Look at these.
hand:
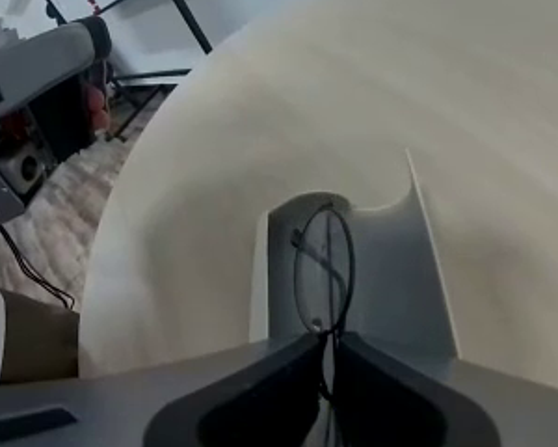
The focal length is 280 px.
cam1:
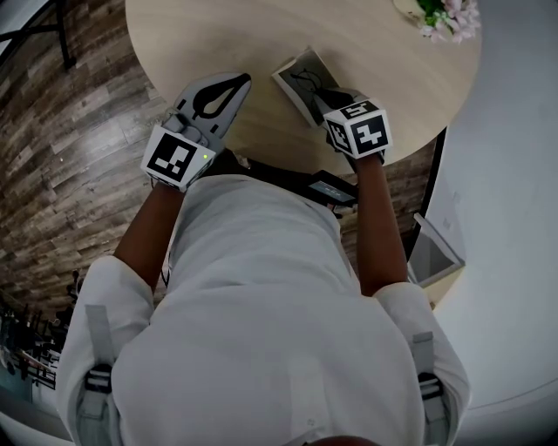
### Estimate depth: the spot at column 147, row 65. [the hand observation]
Estimated at 81.4 inches.

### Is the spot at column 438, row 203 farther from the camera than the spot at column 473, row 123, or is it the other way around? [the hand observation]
I'd go with the spot at column 473, row 123.

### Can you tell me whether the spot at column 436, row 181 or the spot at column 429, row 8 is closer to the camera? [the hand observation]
The spot at column 436, row 181, by the look of it.

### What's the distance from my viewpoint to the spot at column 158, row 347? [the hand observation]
Maybe 7.8 inches.

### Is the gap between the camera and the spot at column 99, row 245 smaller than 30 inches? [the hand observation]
Yep.

